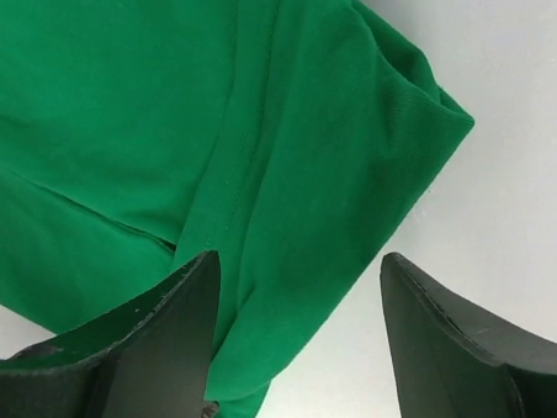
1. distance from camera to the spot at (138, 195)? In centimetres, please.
22.3 centimetres
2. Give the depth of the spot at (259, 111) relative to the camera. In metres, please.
0.186 metres
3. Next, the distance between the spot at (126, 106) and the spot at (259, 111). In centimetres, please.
6.1 centimetres
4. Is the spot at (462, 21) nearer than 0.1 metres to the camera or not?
No
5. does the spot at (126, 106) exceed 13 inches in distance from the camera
No
